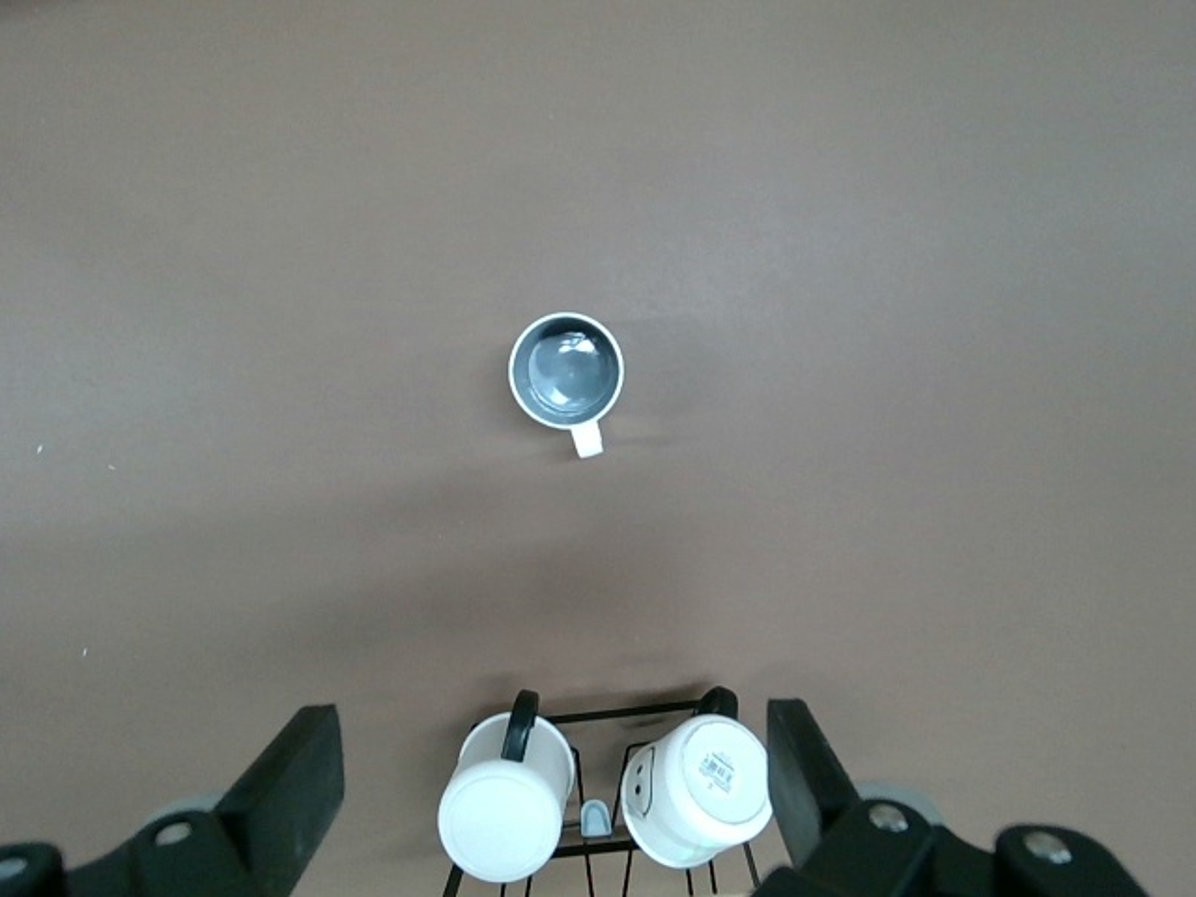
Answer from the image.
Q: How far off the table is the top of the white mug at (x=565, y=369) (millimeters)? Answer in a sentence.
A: Its top is 68mm up.
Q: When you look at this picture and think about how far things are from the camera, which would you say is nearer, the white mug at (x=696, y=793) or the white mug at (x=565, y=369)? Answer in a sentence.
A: The white mug at (x=696, y=793) sits closer.
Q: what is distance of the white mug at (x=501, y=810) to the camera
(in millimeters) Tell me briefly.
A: Roughly 499mm from the viewpoint.
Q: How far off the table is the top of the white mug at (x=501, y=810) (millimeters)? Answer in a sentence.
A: It reaches 153mm.
